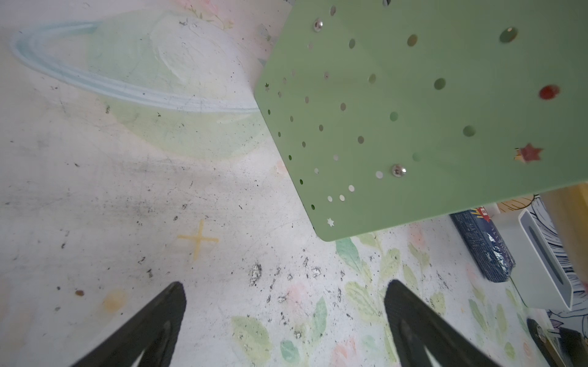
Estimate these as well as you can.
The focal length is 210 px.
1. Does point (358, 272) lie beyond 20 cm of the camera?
Yes.
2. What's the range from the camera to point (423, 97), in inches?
5.0 in.
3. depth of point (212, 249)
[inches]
7.1 in.
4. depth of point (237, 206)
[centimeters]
20.6 cm.
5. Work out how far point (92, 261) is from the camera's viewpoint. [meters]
0.141 m.
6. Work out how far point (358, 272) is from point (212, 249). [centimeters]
17.6 cm.
